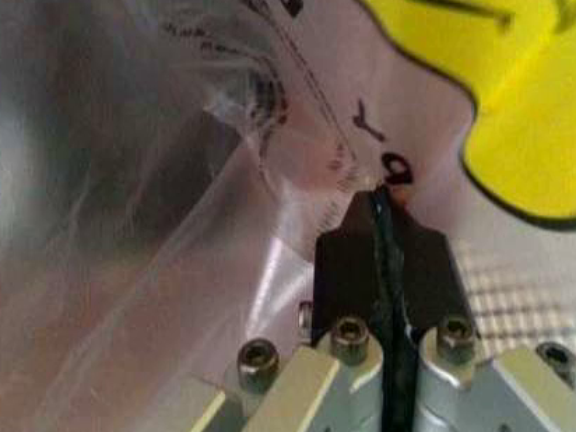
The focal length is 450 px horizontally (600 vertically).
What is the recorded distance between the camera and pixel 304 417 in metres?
0.070

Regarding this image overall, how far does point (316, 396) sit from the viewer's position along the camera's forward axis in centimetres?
7.3

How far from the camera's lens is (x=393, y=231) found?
0.390 ft

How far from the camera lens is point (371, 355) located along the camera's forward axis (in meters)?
0.088

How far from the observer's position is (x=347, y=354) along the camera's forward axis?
87mm

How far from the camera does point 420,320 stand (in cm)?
9.6
